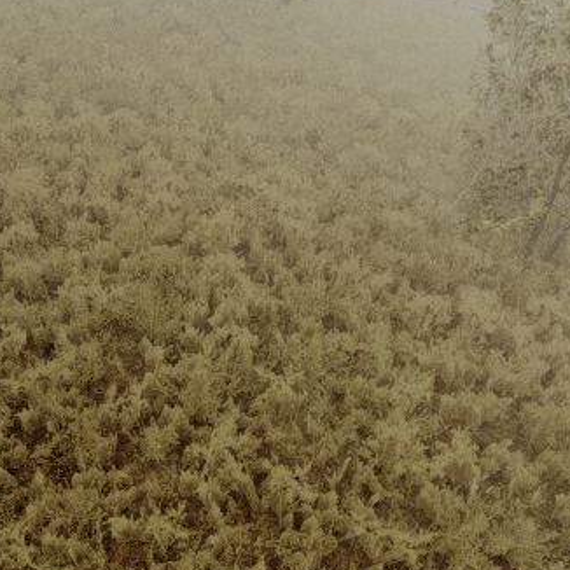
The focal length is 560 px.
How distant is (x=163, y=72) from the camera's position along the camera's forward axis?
10911 mm

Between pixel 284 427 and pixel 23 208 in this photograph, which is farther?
pixel 23 208

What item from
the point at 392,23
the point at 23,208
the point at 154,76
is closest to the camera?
the point at 23,208

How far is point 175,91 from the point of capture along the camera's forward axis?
10.4m

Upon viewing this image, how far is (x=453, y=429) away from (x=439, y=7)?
15800 millimetres

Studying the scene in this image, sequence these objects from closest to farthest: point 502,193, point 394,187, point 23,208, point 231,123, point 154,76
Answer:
point 23,208 → point 502,193 → point 394,187 → point 231,123 → point 154,76

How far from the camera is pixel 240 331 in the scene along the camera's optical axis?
19.9ft

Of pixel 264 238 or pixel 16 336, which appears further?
pixel 264 238

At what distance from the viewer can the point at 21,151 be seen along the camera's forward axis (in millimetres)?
8320

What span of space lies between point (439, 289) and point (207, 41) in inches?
338

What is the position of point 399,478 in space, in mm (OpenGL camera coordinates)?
(1129, -1849, -5637)

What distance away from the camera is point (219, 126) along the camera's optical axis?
9.78m

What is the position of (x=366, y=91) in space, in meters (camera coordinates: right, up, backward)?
(1.85, 4.39, -12.20)

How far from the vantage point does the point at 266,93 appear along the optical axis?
434 inches

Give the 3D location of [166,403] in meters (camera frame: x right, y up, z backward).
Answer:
(-1.15, -1.13, -5.70)

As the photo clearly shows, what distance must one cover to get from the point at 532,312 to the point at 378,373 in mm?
2931

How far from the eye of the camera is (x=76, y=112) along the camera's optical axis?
9581 millimetres

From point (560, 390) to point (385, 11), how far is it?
576 inches

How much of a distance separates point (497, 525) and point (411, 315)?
113 inches

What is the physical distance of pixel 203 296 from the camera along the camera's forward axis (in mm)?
6640

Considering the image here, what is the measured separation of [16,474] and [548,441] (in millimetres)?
5148

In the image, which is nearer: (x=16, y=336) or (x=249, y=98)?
(x=16, y=336)

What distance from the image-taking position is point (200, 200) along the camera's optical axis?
324 inches
